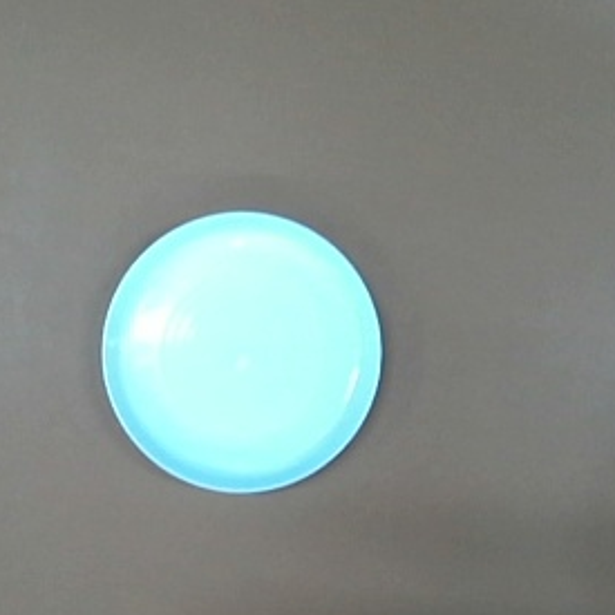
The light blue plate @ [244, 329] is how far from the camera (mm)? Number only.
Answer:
587
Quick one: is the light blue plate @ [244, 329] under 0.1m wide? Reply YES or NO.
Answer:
NO
